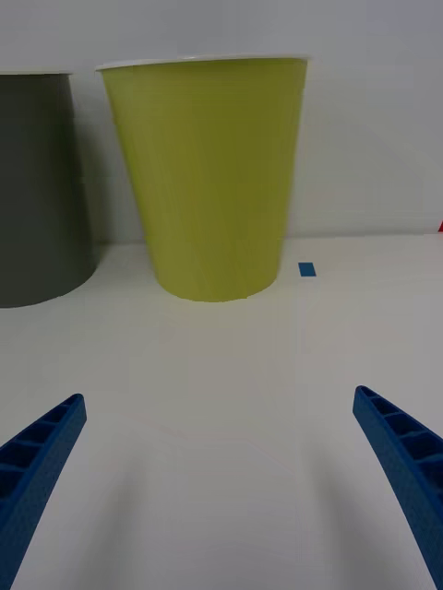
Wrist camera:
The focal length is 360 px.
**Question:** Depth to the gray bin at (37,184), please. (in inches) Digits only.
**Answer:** 14.2

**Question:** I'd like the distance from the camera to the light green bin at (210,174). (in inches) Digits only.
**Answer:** 12.7

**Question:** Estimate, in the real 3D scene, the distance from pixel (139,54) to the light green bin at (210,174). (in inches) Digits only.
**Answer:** 8.7

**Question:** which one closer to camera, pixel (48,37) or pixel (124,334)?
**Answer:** pixel (124,334)

